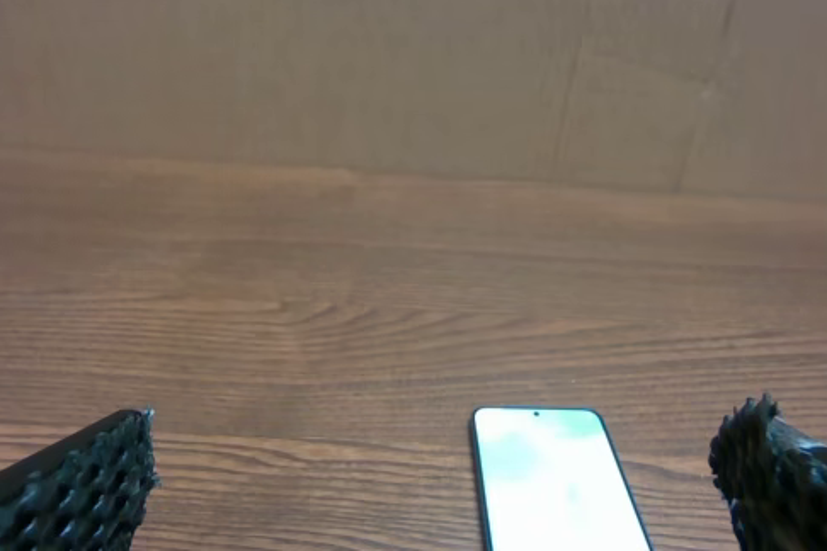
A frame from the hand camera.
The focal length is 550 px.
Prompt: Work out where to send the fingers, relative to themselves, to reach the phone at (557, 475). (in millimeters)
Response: 72 mm to the right, 161 mm down, 134 mm forward.

